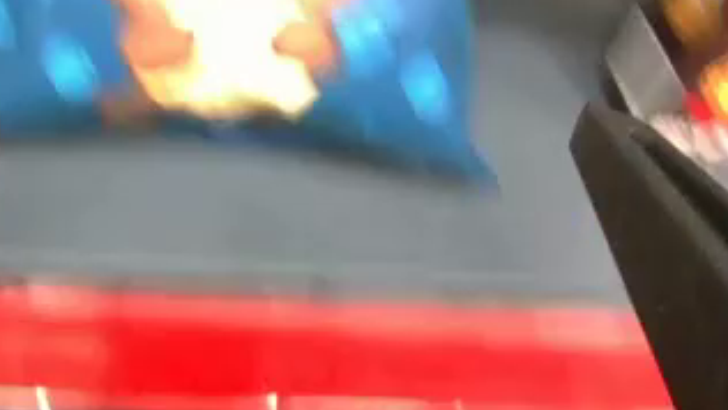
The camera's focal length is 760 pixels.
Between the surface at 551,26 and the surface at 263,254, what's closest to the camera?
the surface at 263,254
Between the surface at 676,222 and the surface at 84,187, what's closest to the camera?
the surface at 676,222
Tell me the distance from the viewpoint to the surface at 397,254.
25.6 centimetres
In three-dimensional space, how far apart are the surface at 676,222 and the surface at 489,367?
16.6 centimetres
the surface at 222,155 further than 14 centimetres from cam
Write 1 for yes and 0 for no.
1
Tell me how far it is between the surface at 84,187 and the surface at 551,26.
22.6 centimetres
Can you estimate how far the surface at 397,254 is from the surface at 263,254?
4.5 centimetres
